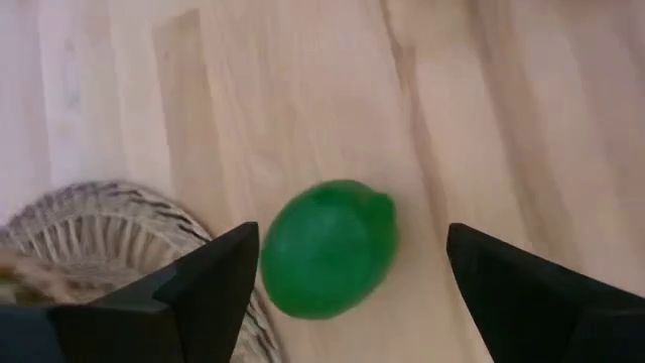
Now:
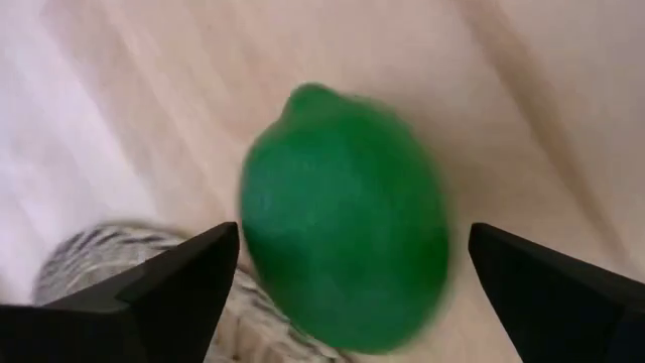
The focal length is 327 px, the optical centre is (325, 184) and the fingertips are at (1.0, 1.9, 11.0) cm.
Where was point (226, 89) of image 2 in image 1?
[266, 128]
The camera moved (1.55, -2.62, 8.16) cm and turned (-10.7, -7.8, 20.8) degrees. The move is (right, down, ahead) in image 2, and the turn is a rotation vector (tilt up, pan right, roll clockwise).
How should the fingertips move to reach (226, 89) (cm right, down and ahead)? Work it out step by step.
Match in image 1: (266, 128)
Lens distortion: small
Without the rotation = (266, 128) rotated by (10.7, 7.8, -20.8) degrees = (281, 83)
Disparity in x = 281 - 226 = 55 px
Pixels from centre = 281 - 325 = -44 px
Depth = (focal length * move right - pixels from centre * move ahead) / disparity = (327 * 1.55 - (-44) * 8.16) / 55 = (506.85 - (-359.04)) / 55 = 865.89 / 55 = 15.7 cm
Right of the camera = (x - centre x) * depth / focal length = (226 - 325) * 15.7 / 327 = -4.8 cm
Down from the camera = (y - centre y) * depth / focal length = (89 - 184) * 15.7 / 327 = -4.6 cm
Offset = (right, down, depth) - fingertips = (-4.8, -4.6, 15.7) - (1.0, 1.9, 11.0) = (-5.8, -6.5, 4.7) cm
Between the fingers? no
